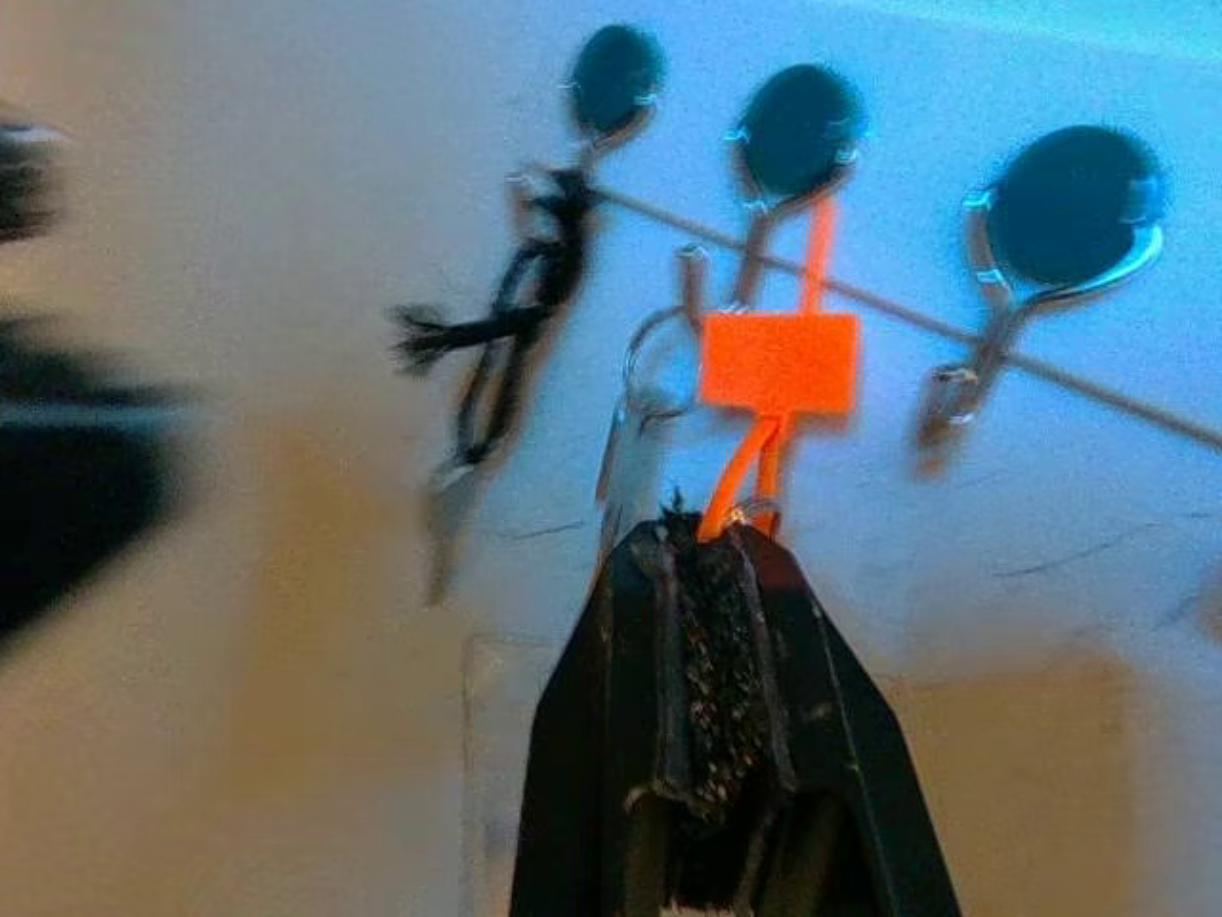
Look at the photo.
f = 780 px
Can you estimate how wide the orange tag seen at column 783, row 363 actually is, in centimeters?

1.5 cm

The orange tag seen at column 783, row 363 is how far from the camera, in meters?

0.116 m

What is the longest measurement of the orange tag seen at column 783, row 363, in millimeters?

24 mm

